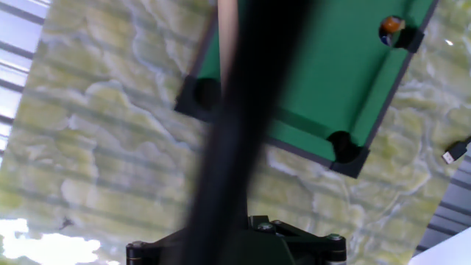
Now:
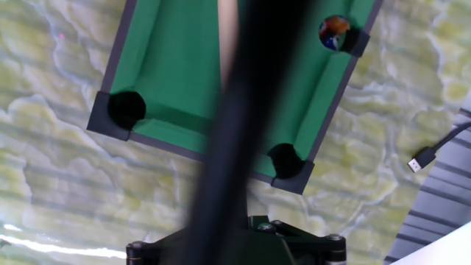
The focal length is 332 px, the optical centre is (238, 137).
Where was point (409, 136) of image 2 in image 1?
[443, 131]
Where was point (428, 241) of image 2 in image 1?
[455, 232]
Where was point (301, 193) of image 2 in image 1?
[356, 177]
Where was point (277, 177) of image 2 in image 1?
[337, 161]
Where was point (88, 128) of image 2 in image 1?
[175, 108]
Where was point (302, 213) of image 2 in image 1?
[344, 201]
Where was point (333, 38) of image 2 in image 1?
[387, 37]
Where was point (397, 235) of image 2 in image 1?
[427, 226]
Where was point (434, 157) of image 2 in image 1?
[465, 151]
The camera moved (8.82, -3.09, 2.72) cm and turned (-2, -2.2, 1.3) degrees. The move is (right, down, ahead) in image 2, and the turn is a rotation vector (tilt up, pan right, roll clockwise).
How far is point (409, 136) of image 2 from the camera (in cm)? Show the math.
Match in image 1: (443, 131)
Lens distortion: small
Corrected for the turn = (443, 131) rotated by (2, 2.2, -1.3) degrees = (461, 114)
Parallax in x = 461 - 409 = 52 px
Pixels from centre = 461 - 238 = 223 px
Depth = (focal length × move right - pixels from centre × move ahead) / parallax = (332 × 8.82 - 223 × 2.72) / 52 = (2928.24 - 606.56) / 52 = 2321.68 / 52 = 44.6 cm
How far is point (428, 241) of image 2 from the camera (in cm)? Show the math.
Match in image 1: (455, 232)
Lens distortion: small
Corrected for the turn = (455, 232) rotated by (2, 2.2, -1.3) degrees = (474, 217)
Parallax in x = 474 - 428 = 46 px
Pixels from centre = 474 - 238 = 236 px
Depth = (focal length × move right - pixels from centre × move ahead) / parallax = (332 × 8.82 - 236 × 2.72) / 46 = (2928.24 - 641.92) / 46 = 2286.32 / 46 = 49.7 cm
